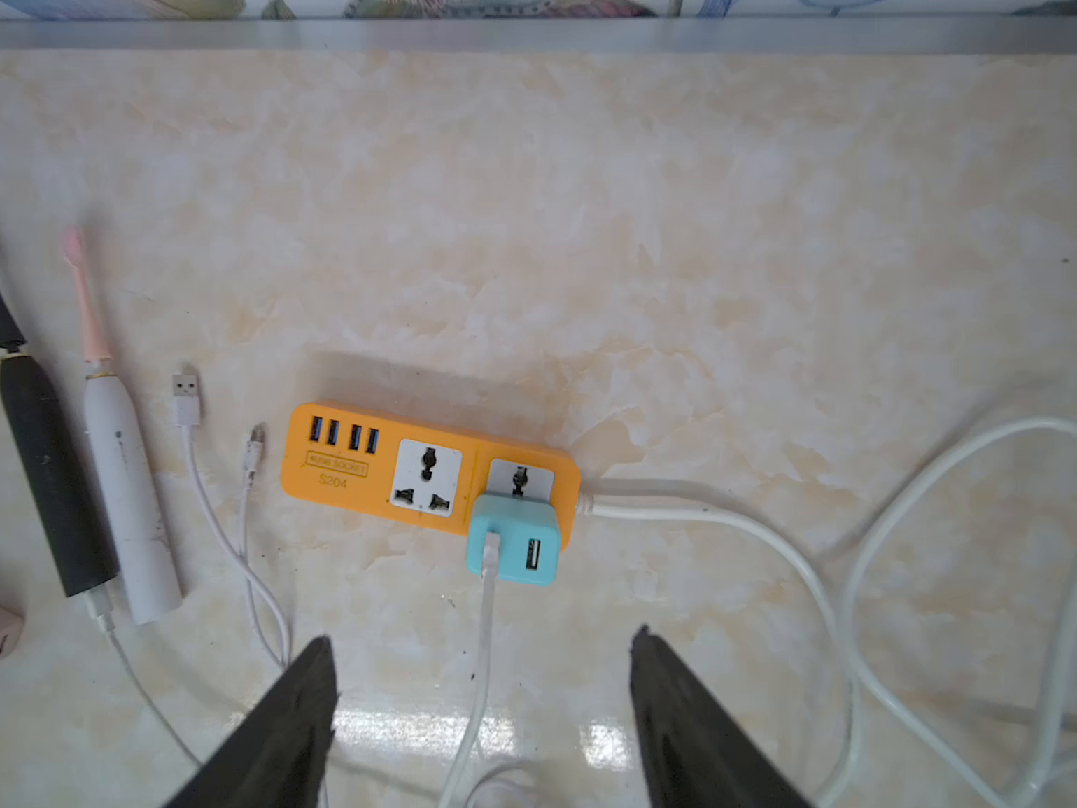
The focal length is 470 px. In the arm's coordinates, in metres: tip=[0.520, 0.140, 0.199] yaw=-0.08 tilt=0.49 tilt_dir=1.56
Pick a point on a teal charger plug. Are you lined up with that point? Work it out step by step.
Teal charger plug: at (525, 526)
Where the gripper would land: (496, 541)
Error right in the picture ~ 0.013 m
Error up in the picture ~ 0.006 m
Picture right, in the arm's axes = (cos(yaw), sin(yaw)) = (cos(-0.08), sin(-0.08)) = (0.997, -0.080)
Picture up, in the arm's axes = (-sin(yaw), cos(yaw)) = (0.080, 0.997)
Move = error right * picture right + error up * picture up = 0.013 * (0.997, -0.080) + 0.006 * (0.080, 0.997) = (0.013, 0.005) m
New position = tip + move = (0.520, 0.140) + (0.013, 0.005) = (0.533, 0.145) m
Length of the move = sqrt(0.013**2 + 0.005**2) = 0.014 m
Lined up (within 0.02 m)? 0.014 < 0.02, so yes
